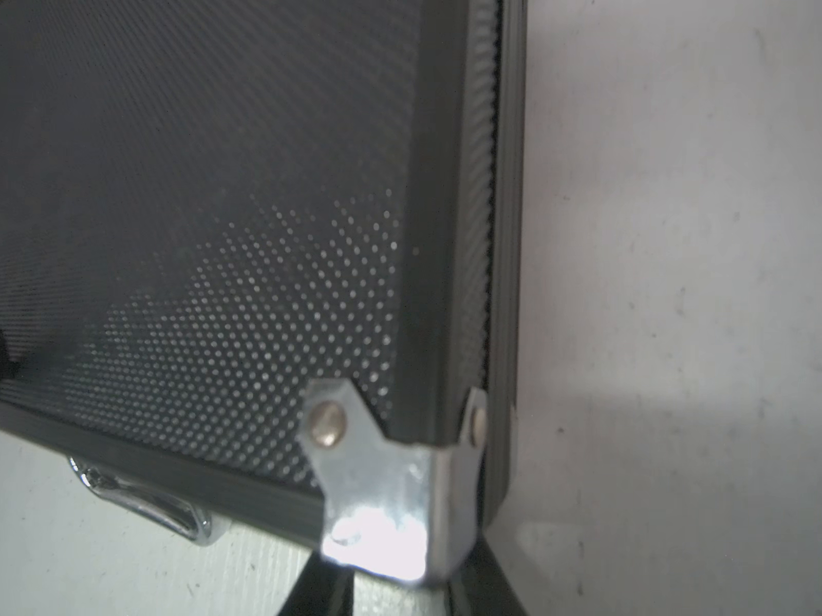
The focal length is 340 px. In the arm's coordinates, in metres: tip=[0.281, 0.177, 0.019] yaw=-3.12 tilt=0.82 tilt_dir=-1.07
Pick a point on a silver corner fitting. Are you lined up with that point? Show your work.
Silver corner fitting: at (372, 495)
Going straight down, the gripper lands at: (390, 505)
Offset right in the image ≈ 0.021 m (measured in the arm's xy plane; from this camera angle, the point appears left of the landing spot)
Offset up in the image ≈ 0.015 m
Image right, in the arm's axes = (cos(yaw), sin(yaw)) = (cos(-3.12), sin(-3.12)) = (-1.000, -0.022)
Image up, in the arm's axes = (-sin(yaw), cos(yaw)) = (0.022, -1.000)
Move = offset right × image right + offset up × image up = 0.021 × (-1.000, -0.022) + 0.015 × (0.022, -1.000) = (-0.021, -0.015) m
Target = tip + move = (0.281, 0.177) + (-0.021, -0.015) = (0.260, 0.162) m
Length of the move = √((-0.021)² + (-0.015)²) = 0.026 m
Lined up (within 0.02 m)? 0.026 ≥ 0.02, so no
